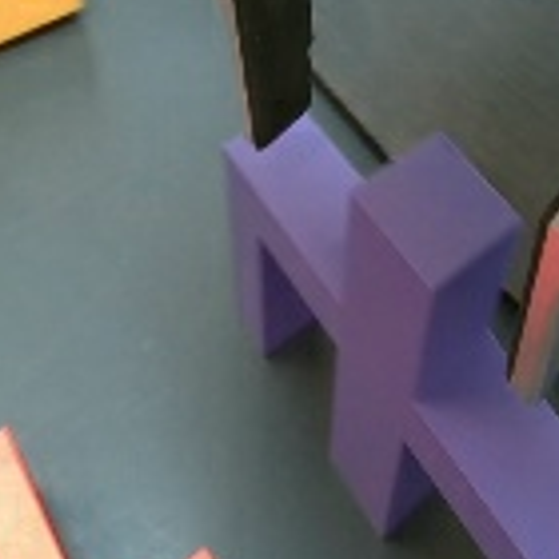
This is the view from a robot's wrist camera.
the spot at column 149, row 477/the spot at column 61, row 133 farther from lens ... The spot at column 61, row 133.
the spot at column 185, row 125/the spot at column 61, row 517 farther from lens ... The spot at column 185, row 125.
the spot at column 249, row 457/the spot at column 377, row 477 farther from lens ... The spot at column 249, row 457.
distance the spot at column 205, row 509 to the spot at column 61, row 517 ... 0.048 m.
